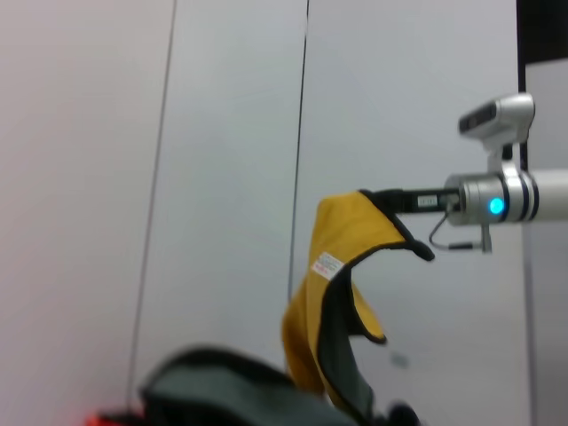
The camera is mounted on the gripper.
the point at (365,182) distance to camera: 37.3 inches.
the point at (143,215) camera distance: 23.7 inches.
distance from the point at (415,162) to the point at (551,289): 26.5 inches.
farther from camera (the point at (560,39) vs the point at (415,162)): The point at (560,39).
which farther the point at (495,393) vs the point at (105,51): The point at (495,393).
